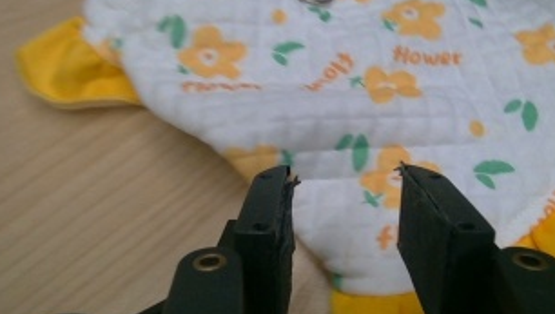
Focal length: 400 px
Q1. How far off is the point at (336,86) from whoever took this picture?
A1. around 16.4 centimetres

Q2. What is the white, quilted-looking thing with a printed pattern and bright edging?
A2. It is a piece of fabric, possibly a small garment, with a flower print.

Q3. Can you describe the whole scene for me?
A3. A white quilted cloth printed with orange-yellow flowers, green leaves and the word "flower" lies on a light wood-grain surface. It has bright yellow parts along its edges. Two black gripper jaws reach in from the bottom of the view.

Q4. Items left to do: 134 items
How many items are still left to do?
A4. 134 items

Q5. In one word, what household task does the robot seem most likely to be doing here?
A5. Folding

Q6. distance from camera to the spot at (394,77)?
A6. around 16.8 centimetres

